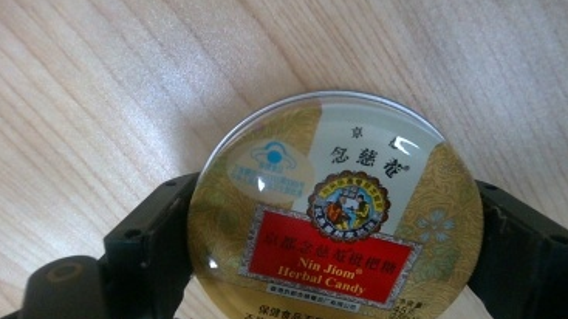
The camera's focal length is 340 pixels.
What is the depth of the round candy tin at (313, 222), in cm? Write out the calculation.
Real size: about 6.4 cm
Edge pixels: (189, 222), (482, 222)
Size in the image = 482 - 189 = 293 px
Distance from the camera = focal length * real size / size in the image = 340 * 6.4 / 293 = 7.4 cm
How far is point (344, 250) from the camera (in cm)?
7.6
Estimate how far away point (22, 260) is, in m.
0.12
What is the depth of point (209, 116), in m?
0.09
